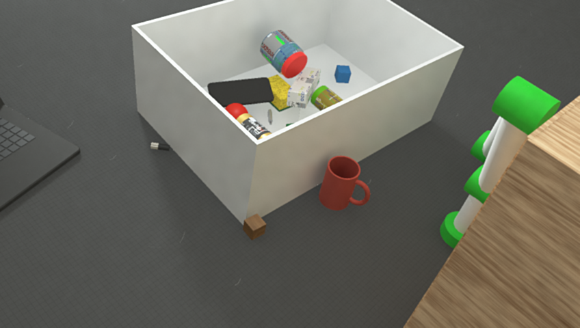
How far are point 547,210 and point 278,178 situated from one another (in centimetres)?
51.6

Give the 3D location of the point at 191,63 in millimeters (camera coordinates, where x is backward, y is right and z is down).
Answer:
(-1192, -226, -232)

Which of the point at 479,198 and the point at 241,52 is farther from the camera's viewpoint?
the point at 241,52

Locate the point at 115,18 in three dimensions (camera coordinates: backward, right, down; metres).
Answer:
(-1.427, -0.479, -0.400)

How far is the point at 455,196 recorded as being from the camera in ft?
3.756

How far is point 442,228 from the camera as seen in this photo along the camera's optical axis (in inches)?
41.41

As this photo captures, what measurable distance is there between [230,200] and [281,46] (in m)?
0.422

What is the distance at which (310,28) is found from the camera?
140.9cm

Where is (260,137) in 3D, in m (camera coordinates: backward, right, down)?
(-0.977, -0.056, -0.051)

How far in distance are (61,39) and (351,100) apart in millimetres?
807

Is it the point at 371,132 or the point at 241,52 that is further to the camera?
the point at 241,52

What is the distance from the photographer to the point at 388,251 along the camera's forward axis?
1.010 metres

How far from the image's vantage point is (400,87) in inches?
42.42

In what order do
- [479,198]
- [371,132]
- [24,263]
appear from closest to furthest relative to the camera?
[24,263], [479,198], [371,132]

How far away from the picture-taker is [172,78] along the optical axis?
982 mm

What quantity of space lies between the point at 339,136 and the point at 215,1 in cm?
77.5

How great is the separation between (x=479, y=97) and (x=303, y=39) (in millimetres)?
512

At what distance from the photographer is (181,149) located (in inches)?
42.54

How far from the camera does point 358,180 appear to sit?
1017mm

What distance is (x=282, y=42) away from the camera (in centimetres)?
122.5

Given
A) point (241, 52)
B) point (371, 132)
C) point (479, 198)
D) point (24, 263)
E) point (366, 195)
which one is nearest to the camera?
point (24, 263)

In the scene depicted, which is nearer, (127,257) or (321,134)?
(127,257)

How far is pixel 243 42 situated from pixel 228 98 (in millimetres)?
169
